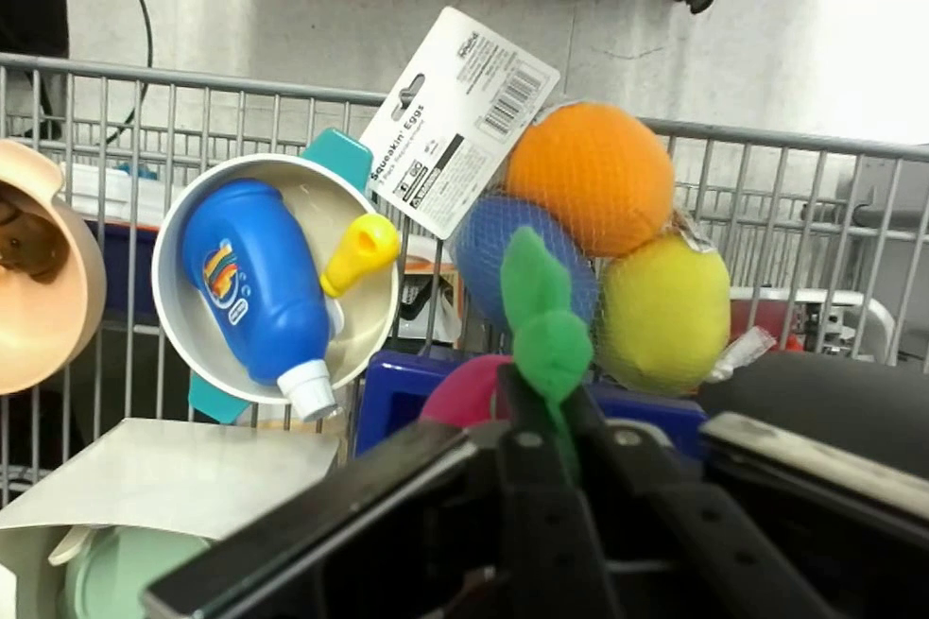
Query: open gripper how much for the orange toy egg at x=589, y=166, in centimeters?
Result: 8 cm
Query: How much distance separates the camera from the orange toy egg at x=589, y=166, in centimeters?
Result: 33 cm
